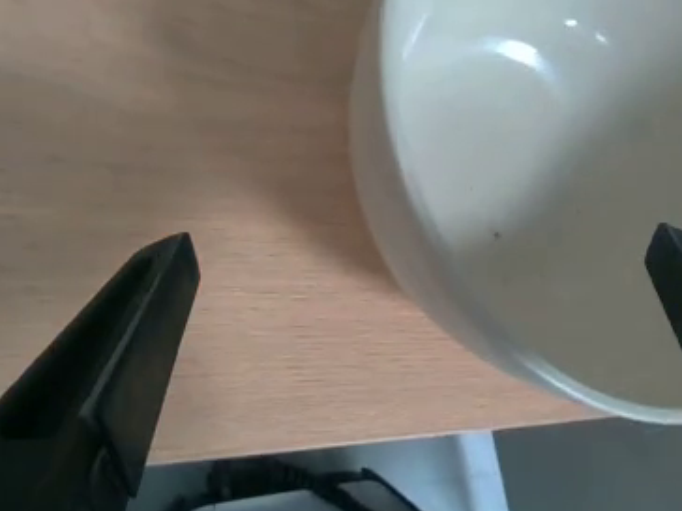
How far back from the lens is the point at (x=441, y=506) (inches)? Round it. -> 40 in
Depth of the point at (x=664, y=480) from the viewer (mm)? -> 679 mm
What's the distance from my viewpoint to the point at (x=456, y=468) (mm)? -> 1044 mm
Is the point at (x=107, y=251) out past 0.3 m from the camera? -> no
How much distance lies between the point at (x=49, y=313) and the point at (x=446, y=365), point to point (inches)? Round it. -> 5 in
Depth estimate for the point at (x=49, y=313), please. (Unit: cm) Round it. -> 18 cm
